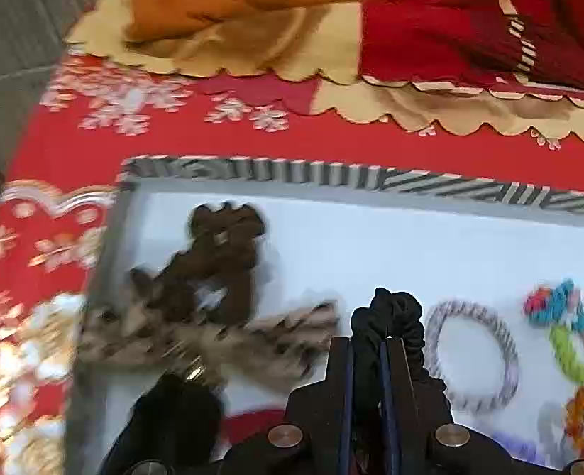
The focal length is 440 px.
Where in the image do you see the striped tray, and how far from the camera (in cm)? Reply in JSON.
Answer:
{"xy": [390, 181], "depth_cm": 23.5}

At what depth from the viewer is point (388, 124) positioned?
11.50 inches

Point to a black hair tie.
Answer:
[388,317]

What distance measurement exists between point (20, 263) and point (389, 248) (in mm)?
238

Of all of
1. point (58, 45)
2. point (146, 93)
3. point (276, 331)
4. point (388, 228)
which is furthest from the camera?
point (58, 45)

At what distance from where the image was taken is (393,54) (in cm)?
30.0

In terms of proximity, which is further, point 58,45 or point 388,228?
point 58,45

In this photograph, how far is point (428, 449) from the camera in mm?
72

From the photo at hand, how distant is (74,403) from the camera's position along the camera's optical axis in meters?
0.184

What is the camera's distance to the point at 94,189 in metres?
0.280

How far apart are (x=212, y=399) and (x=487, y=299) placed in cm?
15.9

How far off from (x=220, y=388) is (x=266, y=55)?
0.234 metres

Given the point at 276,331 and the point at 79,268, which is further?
the point at 79,268

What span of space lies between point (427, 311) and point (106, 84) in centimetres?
29.9

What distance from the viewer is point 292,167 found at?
236 millimetres

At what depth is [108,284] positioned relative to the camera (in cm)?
22.4

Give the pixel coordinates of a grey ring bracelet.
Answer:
[472,363]

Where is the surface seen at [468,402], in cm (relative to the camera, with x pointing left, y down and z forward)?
(-9.0, 8.7, 20.4)

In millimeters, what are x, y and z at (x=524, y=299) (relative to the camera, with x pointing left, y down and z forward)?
(-135, 36, 227)

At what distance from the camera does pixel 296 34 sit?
30.4cm

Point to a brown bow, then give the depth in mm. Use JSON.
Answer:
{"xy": [220, 295], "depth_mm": 232}
